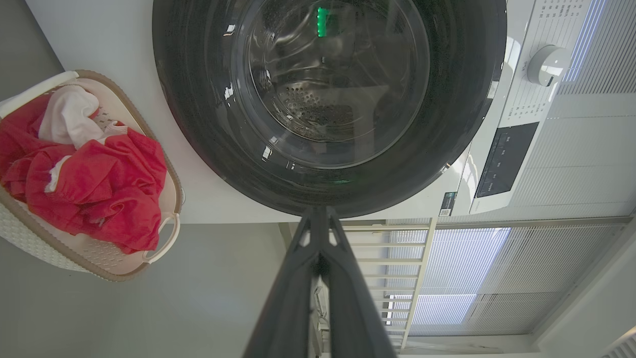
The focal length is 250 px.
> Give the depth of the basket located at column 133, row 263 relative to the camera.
41.2 cm.
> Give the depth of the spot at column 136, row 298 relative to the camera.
55.7 cm.
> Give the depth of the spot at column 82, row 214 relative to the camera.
36.3 cm.
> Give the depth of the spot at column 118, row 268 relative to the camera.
39.3 cm.
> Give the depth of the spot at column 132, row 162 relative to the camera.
40.6 cm.
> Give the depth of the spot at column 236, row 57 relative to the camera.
39.5 cm.
